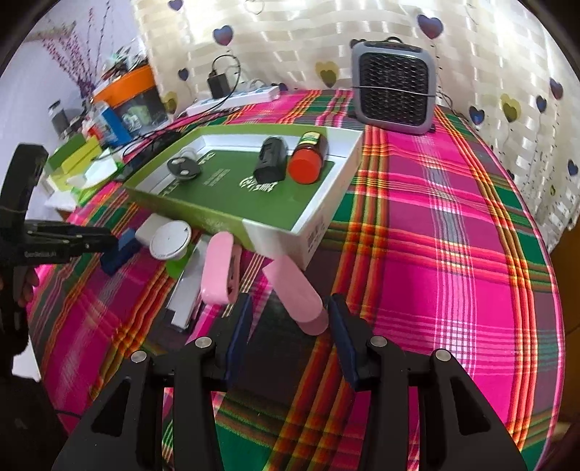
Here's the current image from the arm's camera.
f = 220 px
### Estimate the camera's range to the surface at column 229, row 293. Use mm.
about 127 millimetres

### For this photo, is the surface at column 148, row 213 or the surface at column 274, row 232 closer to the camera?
the surface at column 274, row 232

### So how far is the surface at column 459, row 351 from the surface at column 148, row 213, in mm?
about 312 millimetres

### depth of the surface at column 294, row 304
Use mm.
about 111 millimetres

